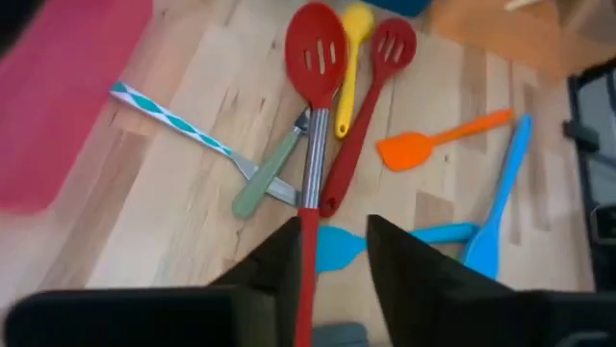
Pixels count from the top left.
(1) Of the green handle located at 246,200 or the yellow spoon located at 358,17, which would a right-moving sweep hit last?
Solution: the yellow spoon
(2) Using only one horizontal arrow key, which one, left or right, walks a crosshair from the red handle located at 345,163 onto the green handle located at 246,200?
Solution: left
